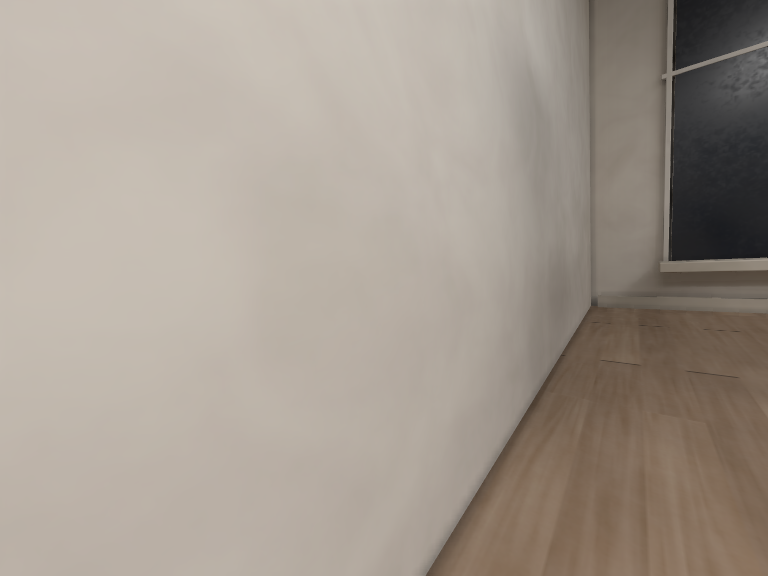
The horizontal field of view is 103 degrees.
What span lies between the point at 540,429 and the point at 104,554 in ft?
3.284

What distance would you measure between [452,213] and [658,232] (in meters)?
2.483

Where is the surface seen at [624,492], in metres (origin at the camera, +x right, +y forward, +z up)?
(0.525, 0.672, -0.447)

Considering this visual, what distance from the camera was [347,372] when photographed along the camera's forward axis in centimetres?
38.4

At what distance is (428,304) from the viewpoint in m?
0.534

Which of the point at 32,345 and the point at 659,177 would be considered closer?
the point at 32,345

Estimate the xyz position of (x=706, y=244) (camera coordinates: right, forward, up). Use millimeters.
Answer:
(2162, 2061, 292)

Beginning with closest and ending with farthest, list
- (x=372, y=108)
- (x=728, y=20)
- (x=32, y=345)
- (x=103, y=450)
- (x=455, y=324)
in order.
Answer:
1. (x=32, y=345)
2. (x=103, y=450)
3. (x=372, y=108)
4. (x=455, y=324)
5. (x=728, y=20)

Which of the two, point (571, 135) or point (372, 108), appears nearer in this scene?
point (372, 108)

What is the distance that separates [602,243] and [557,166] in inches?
55.55

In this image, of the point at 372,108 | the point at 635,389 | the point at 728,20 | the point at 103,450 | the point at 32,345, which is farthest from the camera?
the point at 728,20

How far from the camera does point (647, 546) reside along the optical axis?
55.2cm

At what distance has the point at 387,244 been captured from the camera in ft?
1.458

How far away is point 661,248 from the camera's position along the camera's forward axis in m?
2.231

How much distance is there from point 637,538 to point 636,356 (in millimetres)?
1104

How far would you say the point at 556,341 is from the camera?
142.2cm

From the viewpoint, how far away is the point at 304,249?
333mm

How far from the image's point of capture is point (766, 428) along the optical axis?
0.845m

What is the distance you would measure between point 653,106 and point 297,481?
3.080 meters

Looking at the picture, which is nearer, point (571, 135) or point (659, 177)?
point (571, 135)

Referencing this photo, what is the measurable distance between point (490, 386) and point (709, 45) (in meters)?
2.774

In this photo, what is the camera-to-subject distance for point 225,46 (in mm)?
267

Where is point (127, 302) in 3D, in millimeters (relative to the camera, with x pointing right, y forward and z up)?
(-181, 217, -10)
